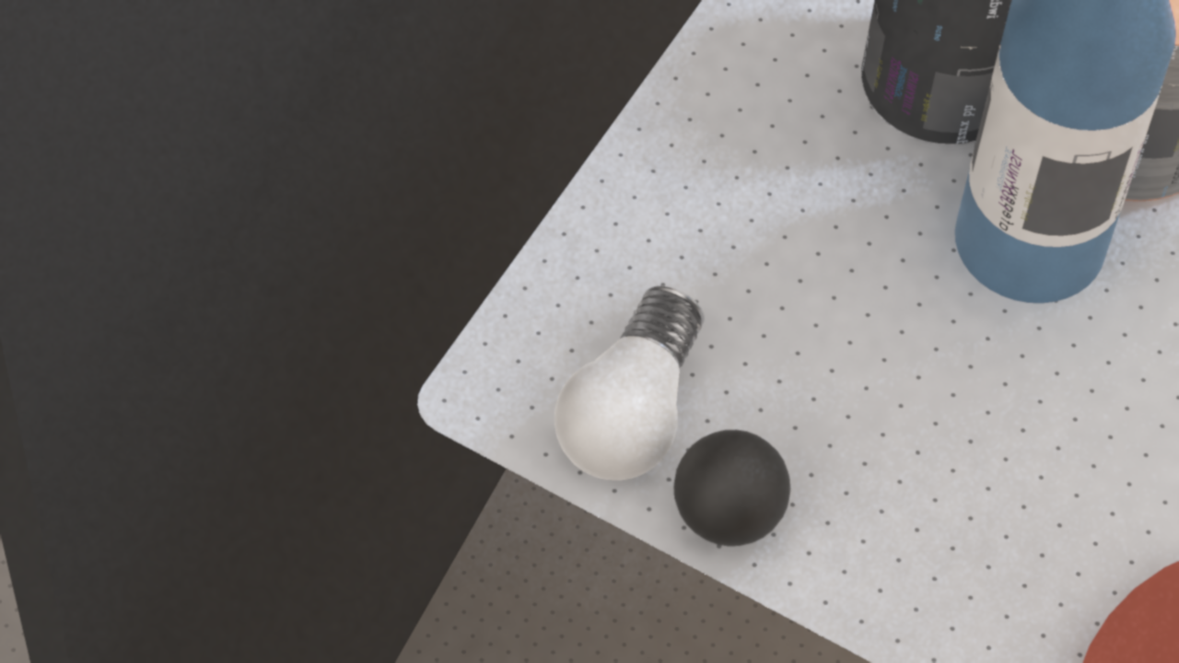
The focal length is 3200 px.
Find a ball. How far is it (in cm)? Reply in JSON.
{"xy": [731, 487], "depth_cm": 114.7}
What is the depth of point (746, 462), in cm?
115.0
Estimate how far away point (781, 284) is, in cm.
124.3
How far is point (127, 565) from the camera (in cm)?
128.9
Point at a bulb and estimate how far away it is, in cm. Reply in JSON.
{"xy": [630, 390], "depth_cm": 116.1}
